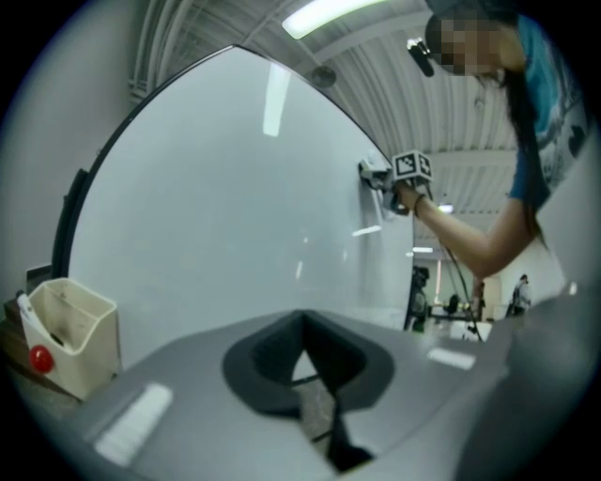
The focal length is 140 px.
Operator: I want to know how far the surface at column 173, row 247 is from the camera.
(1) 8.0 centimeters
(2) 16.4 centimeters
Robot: 2
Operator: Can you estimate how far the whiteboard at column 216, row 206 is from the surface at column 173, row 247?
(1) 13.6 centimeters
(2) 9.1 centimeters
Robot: 2
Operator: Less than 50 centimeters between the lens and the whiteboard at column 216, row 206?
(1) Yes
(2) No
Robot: 1
